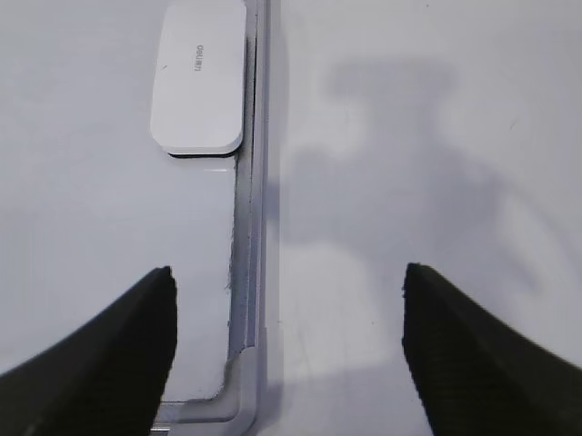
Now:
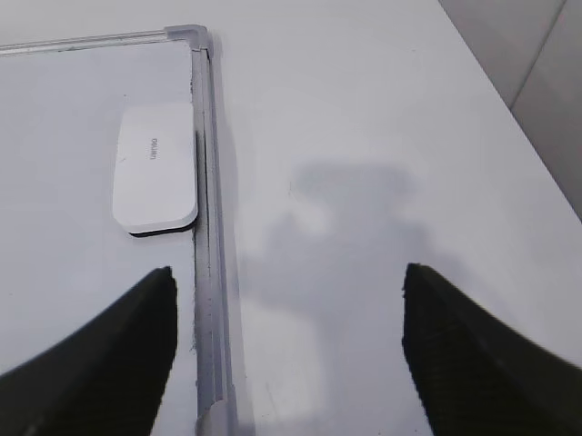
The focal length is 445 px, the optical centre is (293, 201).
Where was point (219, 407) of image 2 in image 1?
[250, 354]
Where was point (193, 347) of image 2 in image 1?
[227, 286]
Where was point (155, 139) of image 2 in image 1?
[200, 46]
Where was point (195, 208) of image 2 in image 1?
[239, 137]
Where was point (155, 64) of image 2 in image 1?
out of view
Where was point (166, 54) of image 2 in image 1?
out of view
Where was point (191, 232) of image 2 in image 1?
[233, 159]
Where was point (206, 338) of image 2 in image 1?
[242, 278]
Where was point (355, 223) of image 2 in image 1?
[415, 170]
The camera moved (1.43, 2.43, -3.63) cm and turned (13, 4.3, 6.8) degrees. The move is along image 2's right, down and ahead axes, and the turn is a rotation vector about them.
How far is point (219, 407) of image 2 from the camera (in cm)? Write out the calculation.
Match in image 1: (250, 354)
Lens distortion: small
Without the rotation = (250, 354) rotated by (-13, -4.3, -6.8) degrees = (236, 488)
Disparity in y = 488 - 407 = 81 px
Pixels from centre = 488 - 201 = 287 px
Depth = (focal length * move down - pixels from centre * move ahead) / disparity = (445 * 2.43 - 287 * (-3.63)) / 81 = (1081.35 - (-1041.81)) / 81 = 2123.16 / 81 = 26.2 cm
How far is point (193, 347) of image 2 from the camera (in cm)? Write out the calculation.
Match in image 1: (227, 286)
Lens distortion: small
Without the rotation = (227, 286) rotated by (-13, -4.3, -6.8) degrees = (204, 410)
Disparity in y = 410 - 347 = 63 px
Pixels from centre = 410 - 201 = 209 px
Depth = (focal length * move down - pixels from centre * move ahead) / disparity = (445 * 2.43 - 209 * (-3.63)) / 63 = (1081.35 - (-758.67)) / 63 = 1840.02 / 63 = 29.2 cm
